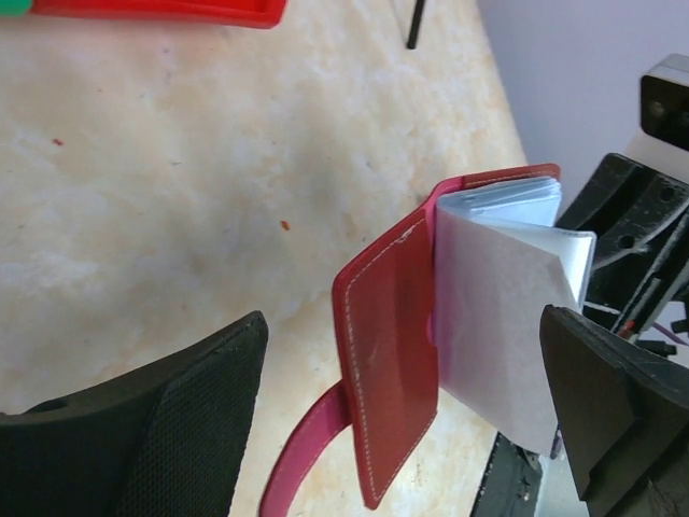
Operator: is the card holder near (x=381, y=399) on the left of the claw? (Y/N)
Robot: Y
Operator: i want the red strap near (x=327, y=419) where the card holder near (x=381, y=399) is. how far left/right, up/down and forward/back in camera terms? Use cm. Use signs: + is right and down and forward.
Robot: [1.7, -0.3, 1.4]
